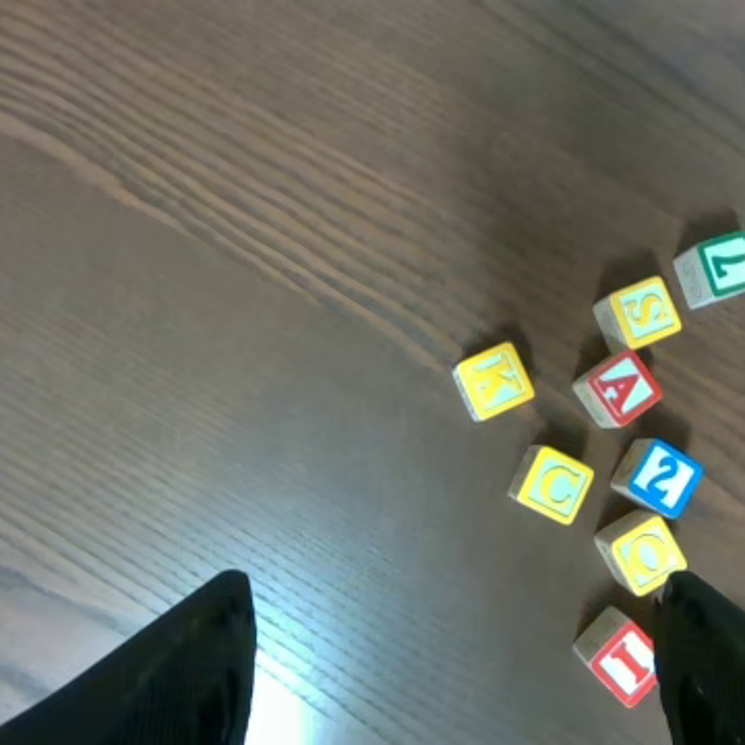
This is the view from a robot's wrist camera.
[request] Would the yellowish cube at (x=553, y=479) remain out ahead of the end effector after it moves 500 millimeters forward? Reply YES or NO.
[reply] NO
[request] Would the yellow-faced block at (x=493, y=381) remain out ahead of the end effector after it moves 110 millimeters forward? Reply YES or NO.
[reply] YES
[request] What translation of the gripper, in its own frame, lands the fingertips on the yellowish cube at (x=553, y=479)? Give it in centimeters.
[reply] Right by 5.1 centimeters, then down by 11.7 centimeters, then forward by 20.0 centimeters
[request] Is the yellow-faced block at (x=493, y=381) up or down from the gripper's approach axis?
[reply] Down
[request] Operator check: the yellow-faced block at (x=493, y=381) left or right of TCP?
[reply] Right
